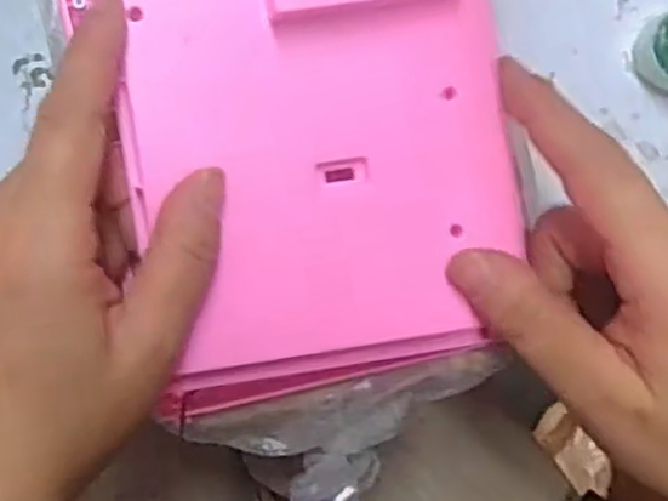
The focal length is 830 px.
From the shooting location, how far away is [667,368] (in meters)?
0.258

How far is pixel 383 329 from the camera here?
286 millimetres

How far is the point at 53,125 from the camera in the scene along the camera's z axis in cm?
22.3

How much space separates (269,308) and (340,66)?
0.267 ft

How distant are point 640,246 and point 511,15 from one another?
13.0cm

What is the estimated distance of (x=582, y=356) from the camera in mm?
265

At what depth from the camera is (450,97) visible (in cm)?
27.8

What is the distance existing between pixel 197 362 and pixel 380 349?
0.065 meters

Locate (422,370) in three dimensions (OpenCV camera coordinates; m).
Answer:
(0.030, 0.043, 0.312)

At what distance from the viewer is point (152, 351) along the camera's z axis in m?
0.238

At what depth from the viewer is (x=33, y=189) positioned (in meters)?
0.219

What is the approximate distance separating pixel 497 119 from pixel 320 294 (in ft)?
0.265

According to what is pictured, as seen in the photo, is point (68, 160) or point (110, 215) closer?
point (68, 160)

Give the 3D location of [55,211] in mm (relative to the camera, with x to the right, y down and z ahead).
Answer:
(-77, -11, 218)

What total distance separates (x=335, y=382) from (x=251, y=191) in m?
0.082

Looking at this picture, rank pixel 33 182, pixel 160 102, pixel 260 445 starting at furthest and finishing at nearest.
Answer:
pixel 260 445 → pixel 160 102 → pixel 33 182

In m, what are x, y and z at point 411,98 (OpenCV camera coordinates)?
(0.024, -0.049, 0.275)

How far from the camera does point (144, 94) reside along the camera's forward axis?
0.835 feet

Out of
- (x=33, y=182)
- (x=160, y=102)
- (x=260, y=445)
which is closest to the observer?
(x=33, y=182)

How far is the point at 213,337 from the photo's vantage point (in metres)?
0.265

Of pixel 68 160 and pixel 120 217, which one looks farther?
pixel 120 217

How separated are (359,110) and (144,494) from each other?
24.1 centimetres
